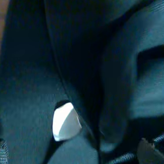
Input: Planning a pinch grasp on the small white tag at x=66, y=121: how wide is it in millimeters?
Output: About 19mm
Input: How much distance separates the camera from the small white tag at x=66, y=121 in millimeters?
Output: About 117mm
